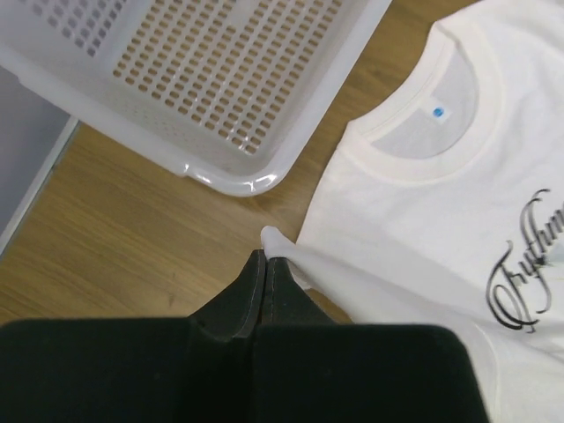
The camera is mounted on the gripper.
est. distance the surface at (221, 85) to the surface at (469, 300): 32 cm
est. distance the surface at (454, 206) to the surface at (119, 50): 37 cm
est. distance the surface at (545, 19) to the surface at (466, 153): 16 cm
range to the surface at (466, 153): 34 cm
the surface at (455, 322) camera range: 28 cm
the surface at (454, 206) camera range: 33 cm
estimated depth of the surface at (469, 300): 33 cm
